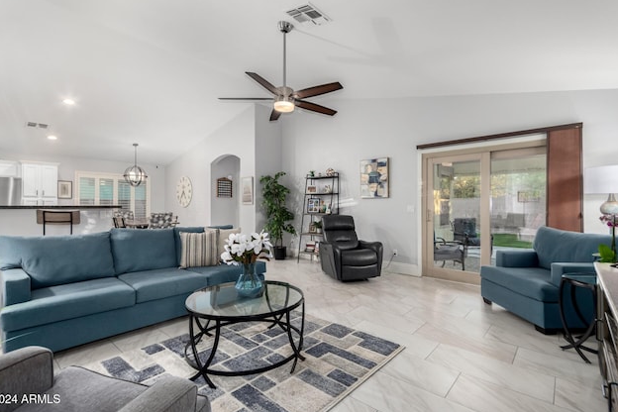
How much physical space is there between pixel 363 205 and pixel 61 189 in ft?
25.6

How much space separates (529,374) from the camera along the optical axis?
216cm

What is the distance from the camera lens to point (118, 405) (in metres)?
1.05

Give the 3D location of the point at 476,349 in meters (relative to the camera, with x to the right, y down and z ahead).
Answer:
(1.40, 1.19, 2.55)

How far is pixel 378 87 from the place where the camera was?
16.1 ft

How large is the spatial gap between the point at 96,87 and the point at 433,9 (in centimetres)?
551

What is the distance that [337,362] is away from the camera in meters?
2.29

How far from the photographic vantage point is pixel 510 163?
14.1 feet

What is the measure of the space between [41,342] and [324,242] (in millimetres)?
3617

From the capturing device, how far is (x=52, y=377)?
3.99 ft

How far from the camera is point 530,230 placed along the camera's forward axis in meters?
4.20

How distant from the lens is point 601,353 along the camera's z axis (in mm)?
2052

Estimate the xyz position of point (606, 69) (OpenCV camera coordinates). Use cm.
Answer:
(308, -141, 319)

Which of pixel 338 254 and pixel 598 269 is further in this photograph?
pixel 338 254

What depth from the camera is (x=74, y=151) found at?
25.6 feet

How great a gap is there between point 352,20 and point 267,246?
2.39 metres

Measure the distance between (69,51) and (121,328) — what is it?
419cm

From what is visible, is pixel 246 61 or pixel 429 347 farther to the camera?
pixel 246 61

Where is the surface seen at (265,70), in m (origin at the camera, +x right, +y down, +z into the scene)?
(-0.67, -2.11, 4.78)

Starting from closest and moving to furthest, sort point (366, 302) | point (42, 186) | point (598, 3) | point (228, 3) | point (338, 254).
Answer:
point (598, 3), point (228, 3), point (366, 302), point (338, 254), point (42, 186)

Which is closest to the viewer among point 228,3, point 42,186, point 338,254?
point 228,3

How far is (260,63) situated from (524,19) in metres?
3.25

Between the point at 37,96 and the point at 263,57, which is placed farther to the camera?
the point at 37,96
